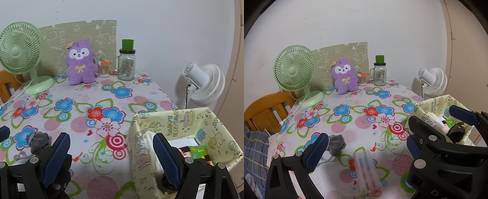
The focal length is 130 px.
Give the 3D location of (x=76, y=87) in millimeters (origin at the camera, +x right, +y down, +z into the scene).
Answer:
(-194, -54, 512)

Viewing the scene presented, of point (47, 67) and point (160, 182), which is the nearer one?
point (160, 182)

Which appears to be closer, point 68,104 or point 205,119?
point 205,119

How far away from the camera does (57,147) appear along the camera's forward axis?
83mm

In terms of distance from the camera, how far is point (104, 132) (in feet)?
1.02

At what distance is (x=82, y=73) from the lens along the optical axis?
1.674 feet

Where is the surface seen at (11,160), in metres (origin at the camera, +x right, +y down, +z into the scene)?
(-0.269, 0.151, 0.190)

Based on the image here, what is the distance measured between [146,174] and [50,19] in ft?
2.30

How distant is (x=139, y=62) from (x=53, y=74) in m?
0.49

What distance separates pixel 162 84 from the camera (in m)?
0.80

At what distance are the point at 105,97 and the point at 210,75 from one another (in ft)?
2.08

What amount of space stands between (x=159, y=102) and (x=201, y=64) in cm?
64.8

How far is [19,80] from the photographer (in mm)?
528

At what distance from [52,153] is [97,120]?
0.27 metres

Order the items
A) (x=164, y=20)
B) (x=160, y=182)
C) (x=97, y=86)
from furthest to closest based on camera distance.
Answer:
(x=164, y=20), (x=97, y=86), (x=160, y=182)

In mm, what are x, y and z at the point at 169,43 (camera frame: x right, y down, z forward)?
(290, -331, 662)

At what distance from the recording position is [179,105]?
94.9 centimetres

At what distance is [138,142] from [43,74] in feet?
2.16

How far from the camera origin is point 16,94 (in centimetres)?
44.0

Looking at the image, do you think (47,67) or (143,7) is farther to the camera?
(47,67)

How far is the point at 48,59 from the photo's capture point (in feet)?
1.84

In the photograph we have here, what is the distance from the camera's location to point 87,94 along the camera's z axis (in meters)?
0.46

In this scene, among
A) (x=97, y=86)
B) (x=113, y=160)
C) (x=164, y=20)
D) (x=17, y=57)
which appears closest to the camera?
(x=113, y=160)
